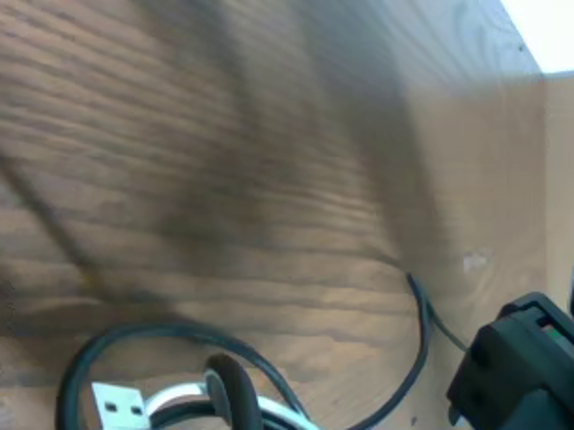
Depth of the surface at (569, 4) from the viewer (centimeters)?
Roughly 75.5 cm
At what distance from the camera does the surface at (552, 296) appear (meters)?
Roughly 0.995 m
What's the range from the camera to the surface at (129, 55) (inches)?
Roughly 8.2 in
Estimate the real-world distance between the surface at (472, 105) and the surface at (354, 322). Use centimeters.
Roughly 34.1 cm
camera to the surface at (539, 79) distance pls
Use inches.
Roughly 38.5 in
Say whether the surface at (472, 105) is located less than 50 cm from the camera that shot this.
No
